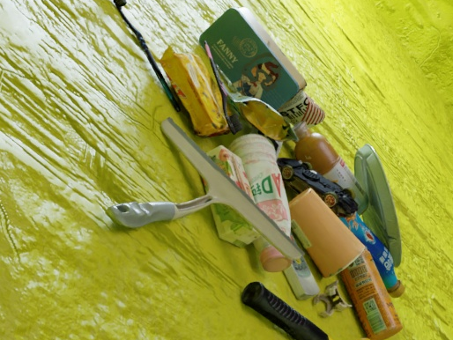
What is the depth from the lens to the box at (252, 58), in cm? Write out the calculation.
Edge pixels: (217, 18), (284, 103)
Real size across the line of sight ≈ 17.3 cm
Apparent size = √((284 - 217)² + (103 - 18)²) = 108 px
Focal length ≈ 810 px
Distance = focal length × real size / apparent size = 810 × 17.3 / 108 = 129.8 cm
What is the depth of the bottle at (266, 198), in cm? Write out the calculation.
Edge pixels: (249, 133), (284, 269)
Real size across the line of sight ≈ 18.7 cm
Apparent size = √((284 - 249)² + (269 - 133)²) = 140 px
Distance = focal length × real size / apparent size = 810 × 18.7 / 140 = 108.2 cm
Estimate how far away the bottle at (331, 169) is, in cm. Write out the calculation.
Edge pixels: (296, 125), (366, 207)
Real size across the line of sight ≈ 18.7 cm
Apparent size = √((366 - 296)² + (207 - 125)²) = 108 px
Distance = focal length × real size / apparent size = 810 × 18.7 / 108 = 140.2 cm
